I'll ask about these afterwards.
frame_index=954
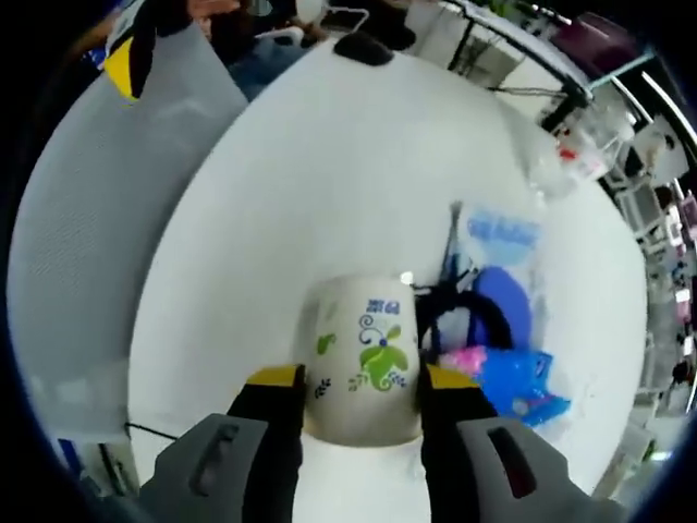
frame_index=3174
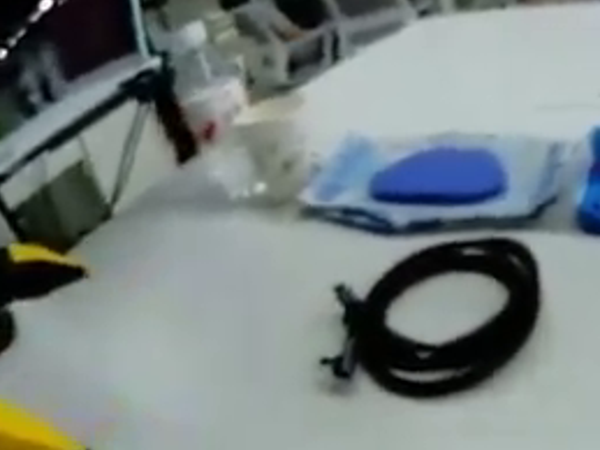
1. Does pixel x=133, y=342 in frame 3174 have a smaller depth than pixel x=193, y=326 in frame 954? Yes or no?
No
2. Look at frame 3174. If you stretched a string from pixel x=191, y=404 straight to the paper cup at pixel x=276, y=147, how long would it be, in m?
0.227 m
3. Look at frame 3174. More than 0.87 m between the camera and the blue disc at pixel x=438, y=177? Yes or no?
No
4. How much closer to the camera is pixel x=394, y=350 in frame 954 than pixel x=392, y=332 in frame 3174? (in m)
0.140 m
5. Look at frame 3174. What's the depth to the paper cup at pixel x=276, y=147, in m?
0.414 m
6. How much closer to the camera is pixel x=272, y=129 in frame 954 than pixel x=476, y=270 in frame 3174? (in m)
0.082 m
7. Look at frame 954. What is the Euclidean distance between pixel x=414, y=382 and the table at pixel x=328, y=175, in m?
0.171 m
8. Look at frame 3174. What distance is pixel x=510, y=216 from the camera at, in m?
0.292 m
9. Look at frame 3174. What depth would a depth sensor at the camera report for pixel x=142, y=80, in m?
0.586 m
